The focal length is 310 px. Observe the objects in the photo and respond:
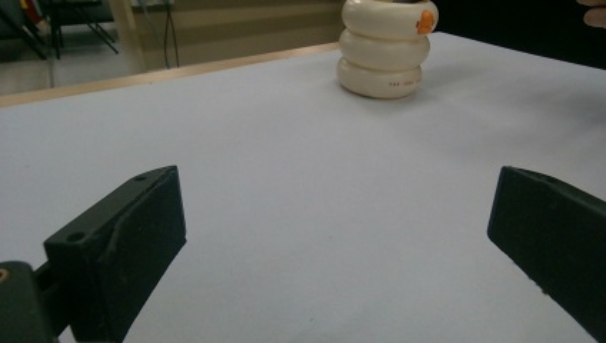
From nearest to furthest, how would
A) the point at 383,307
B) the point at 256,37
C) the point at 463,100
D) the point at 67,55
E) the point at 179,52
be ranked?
the point at 383,307 → the point at 463,100 → the point at 179,52 → the point at 256,37 → the point at 67,55

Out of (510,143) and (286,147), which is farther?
(510,143)

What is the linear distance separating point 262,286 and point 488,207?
16.2cm

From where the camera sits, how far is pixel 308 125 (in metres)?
0.302

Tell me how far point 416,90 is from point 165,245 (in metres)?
0.372

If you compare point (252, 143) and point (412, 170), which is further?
point (252, 143)

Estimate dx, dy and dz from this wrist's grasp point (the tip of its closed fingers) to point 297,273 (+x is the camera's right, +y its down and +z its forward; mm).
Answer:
(-13, 52, 54)

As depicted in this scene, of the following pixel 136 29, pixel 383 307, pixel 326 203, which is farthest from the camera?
pixel 136 29

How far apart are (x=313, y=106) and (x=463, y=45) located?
40.6 centimetres

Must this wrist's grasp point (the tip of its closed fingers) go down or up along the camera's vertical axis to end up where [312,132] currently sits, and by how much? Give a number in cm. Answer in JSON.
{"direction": "up", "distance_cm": 3.9}

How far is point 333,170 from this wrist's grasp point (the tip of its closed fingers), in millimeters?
132

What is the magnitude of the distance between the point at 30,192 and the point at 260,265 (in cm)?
16.7

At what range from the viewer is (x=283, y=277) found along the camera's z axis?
0.163 metres

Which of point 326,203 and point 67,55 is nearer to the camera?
point 326,203

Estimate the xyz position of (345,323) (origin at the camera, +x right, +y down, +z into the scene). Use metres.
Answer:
(0.020, 0.071, 0.144)

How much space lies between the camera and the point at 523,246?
82 mm

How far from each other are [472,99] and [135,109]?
38.0 centimetres

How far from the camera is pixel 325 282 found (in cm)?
16.2

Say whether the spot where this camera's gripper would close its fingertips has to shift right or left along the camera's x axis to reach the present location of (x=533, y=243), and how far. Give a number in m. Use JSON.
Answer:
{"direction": "right", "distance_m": 0.050}

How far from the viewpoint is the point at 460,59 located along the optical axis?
505 mm

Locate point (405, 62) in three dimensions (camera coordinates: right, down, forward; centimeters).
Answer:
(10.8, -11.7, 32.8)

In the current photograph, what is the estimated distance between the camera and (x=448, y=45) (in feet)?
1.872

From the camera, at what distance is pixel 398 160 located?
0.845 feet

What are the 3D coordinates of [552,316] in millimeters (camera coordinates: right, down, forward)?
(123, 71, 152)

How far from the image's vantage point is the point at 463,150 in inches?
10.81

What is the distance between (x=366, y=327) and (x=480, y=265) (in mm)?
80

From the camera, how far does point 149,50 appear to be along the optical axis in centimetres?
138.1
